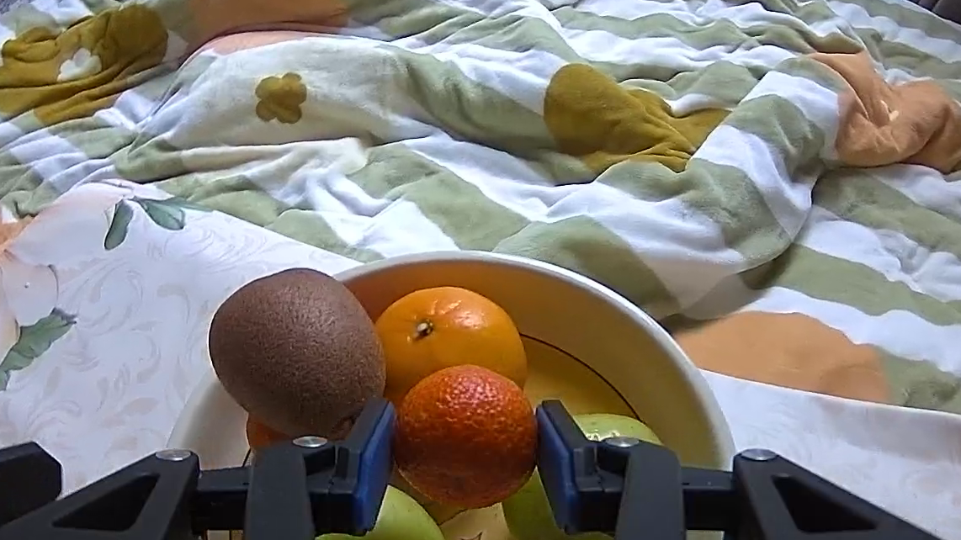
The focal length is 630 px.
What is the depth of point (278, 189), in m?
0.615
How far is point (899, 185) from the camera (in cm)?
54.4
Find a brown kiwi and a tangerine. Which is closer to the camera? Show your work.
Brown kiwi: at (294, 346), depth ~ 17.8 cm
Tangerine: at (463, 422), depth ~ 12.2 cm
Depths: 12.2 < 17.8
Closer to the camera: tangerine
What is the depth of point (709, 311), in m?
0.451
